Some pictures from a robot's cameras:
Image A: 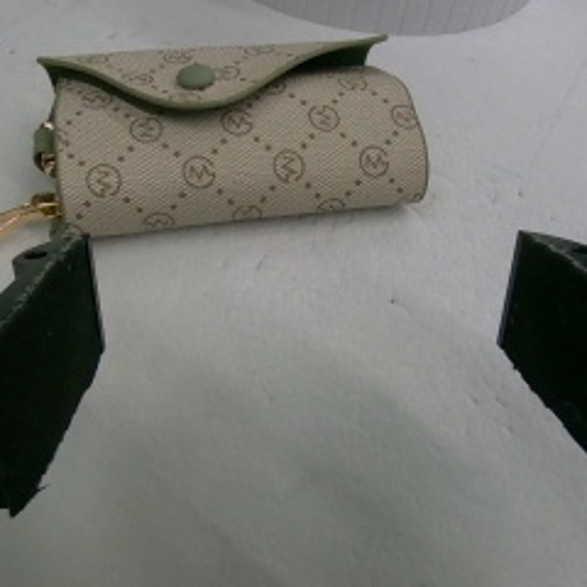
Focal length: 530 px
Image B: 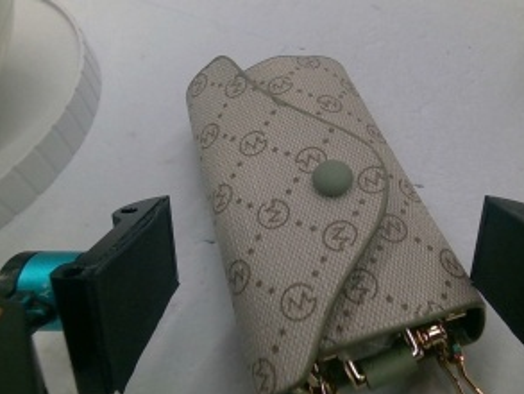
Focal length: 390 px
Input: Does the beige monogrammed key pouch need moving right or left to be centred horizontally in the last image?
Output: left
